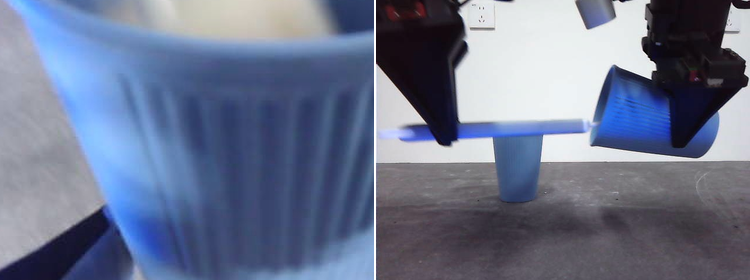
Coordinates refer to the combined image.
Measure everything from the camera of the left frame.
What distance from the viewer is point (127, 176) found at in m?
0.080

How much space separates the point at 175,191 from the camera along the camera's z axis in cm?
7.6

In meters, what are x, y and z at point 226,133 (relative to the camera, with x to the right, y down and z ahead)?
(0.005, -0.001, 0.065)

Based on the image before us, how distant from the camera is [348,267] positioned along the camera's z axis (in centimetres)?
8.9

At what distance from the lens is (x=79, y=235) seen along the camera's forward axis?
0.108 m

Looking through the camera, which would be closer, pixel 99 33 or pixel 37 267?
pixel 99 33

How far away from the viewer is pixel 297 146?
2.58 inches

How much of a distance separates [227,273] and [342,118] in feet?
0.121

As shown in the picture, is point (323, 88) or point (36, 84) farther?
point (36, 84)

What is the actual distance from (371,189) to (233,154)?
0.078 feet

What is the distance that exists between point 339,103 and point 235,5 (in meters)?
0.060

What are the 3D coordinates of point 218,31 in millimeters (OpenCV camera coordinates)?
(7, -25, 117)

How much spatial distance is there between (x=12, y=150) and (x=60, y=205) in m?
0.033

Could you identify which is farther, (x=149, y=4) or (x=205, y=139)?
(x=149, y=4)

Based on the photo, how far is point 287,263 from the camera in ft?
0.274

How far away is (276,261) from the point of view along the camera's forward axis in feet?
0.272

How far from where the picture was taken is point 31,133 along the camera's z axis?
213 mm
